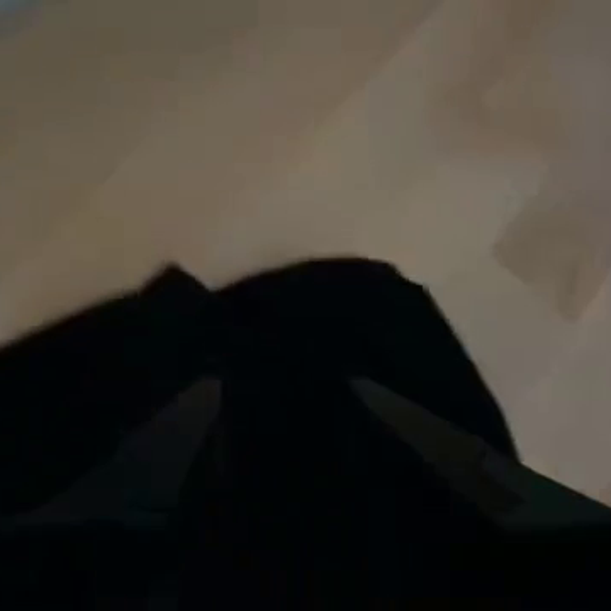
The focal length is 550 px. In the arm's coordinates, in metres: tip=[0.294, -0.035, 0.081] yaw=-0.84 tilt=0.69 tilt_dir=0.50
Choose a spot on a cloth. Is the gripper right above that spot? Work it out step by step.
Cloth: pixel (29, 425)
Where the gripper would land: (224, 445)
Gap right in the image ~ -0.063 m
Gap up in the image ~ 0.006 m
Image right, in the arm's axes = (cos(yaw), sin(yaw)) = (cos(-0.84), sin(-0.84)) = (0.667, -0.745)
Image up, in the arm's axes = (-sin(yaw), cos(yaw)) = (0.745, 0.667)
Move = gap right * image right + gap up * image up = -0.063 * (0.667, -0.745) + 0.006 * (0.745, 0.667) = (-0.038, 0.051) m
New position = tip + move = (0.294, -0.035) + (-0.038, 0.051) = (0.256, 0.016) m
Length of the move = sqrt((-0.038)**2 + 0.051**2) = 0.064 m
Lined up (within 0.02 m)? 0.064 >= 0.02, so no
